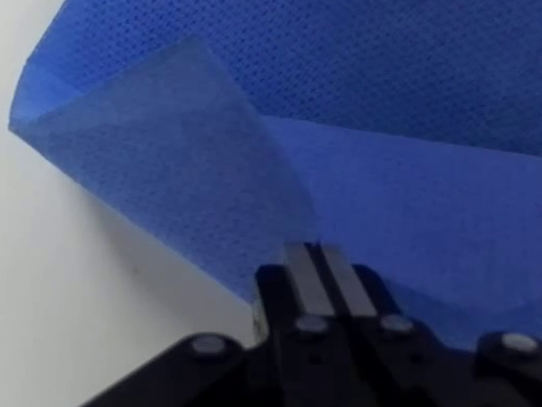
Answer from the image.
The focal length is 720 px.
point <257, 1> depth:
29.1 cm
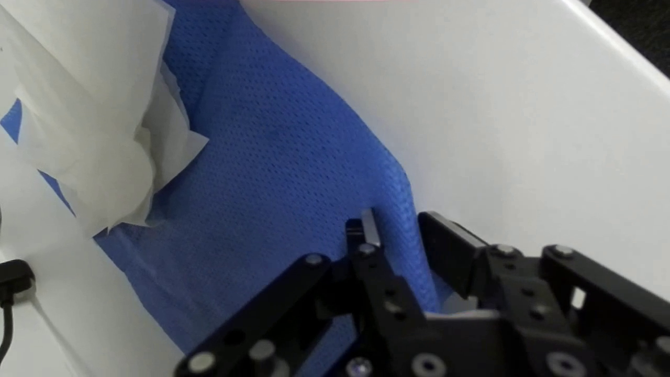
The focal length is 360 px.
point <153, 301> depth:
29.6 cm
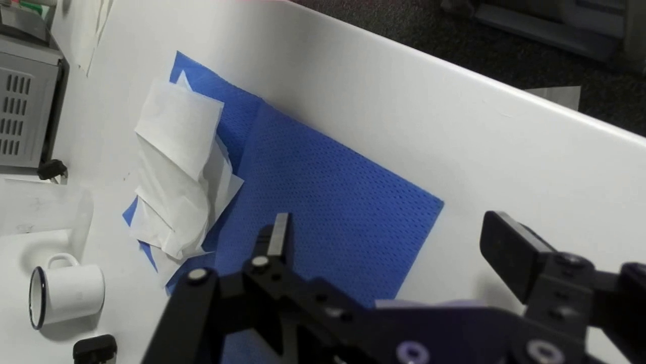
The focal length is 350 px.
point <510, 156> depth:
18.0 cm
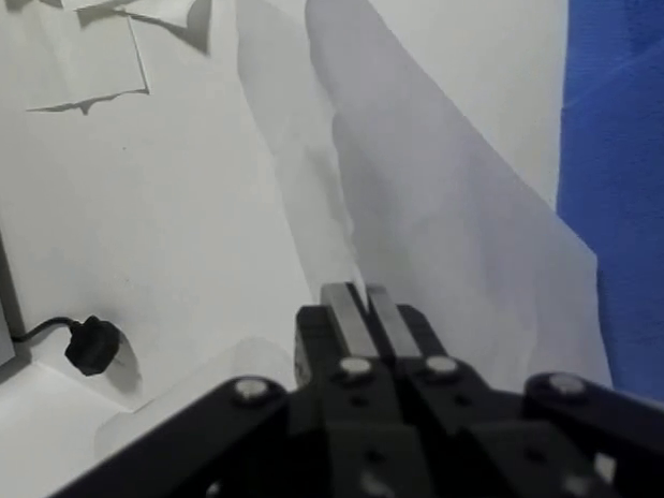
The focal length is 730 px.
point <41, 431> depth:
65.3 cm
